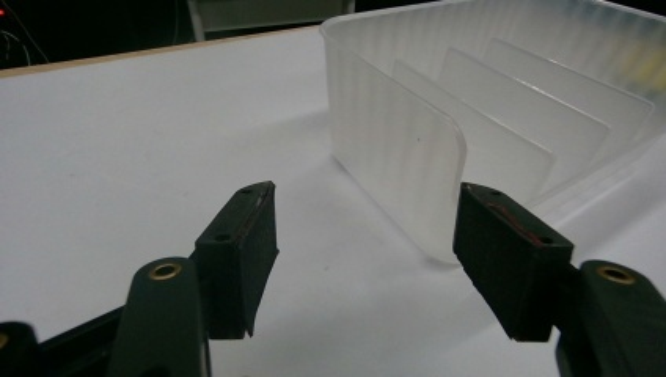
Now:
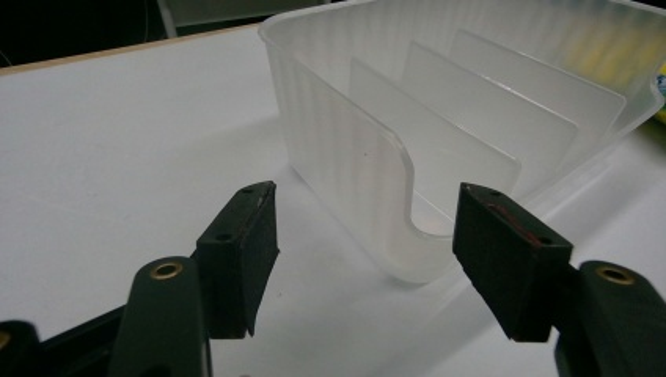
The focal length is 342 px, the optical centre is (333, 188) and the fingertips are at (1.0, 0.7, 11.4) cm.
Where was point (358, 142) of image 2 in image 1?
[412, 128]
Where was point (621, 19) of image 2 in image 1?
[649, 33]
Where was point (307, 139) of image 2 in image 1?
[355, 128]
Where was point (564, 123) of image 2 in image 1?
[596, 123]
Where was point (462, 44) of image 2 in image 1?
[495, 51]
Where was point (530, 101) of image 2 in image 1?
[563, 100]
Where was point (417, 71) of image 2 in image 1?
[453, 74]
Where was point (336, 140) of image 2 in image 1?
[389, 128]
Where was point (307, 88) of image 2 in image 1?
[363, 80]
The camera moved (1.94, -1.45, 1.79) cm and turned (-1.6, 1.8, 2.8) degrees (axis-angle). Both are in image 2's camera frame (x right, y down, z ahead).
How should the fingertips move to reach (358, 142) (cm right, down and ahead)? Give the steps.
Same point in image 1: (412, 128)
Lens distortion: small
With the camera's turn undone = (412, 128) rotated by (1.6, -1.8, -2.8) degrees = (398, 115)
Disparity in x = 398 - 358 = 40 px
Pixels from centre = 398 - 333 = 65 px
Depth = (focal length · move right - pixels from centre · move ahead) / disparity = (342 · 1.94 - 65 · 1.79) / 40 = (663.48 - 116.35) / 40 = 547.13 / 40 = 13.7 cm
Right of the camera = (x - centre x) · depth / focal length = (358 - 333) · 13.7 / 342 = 1.0 cm
Down from the camera = (y - centre y) · depth / focal length = (142 - 188) · 13.7 / 342 = -1.8 cm
From the fingertips = (right, down, depth) - fingertips = (1.0, -1.8, 13.7) - (1.0, 0.7, 11.4) = (0.0, -2.5, 2.3) cm
Between the fingers? no
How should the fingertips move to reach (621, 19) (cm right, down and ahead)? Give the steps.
Same point in image 1: (649, 33)
Lens distortion: small
With the camera's turn undone = (649, 33) rotated by (1.6, -1.8, -2.8) degrees = (626, 11)
Disparity in y = 11 - 19 = -8 px, too small to triangulate
Depth ≈ 22.5 cm
Right of the camera ≈ 19.1 cm
Down from the camera ≈ -11.2 cm
From the fingertips = (right, down, depth) - fingertips = (19.1, -11.2, 22.5) - (1.0, 0.7, 11.4) = (18.1, -11.9, 11.1) cm
Between the fingers? no
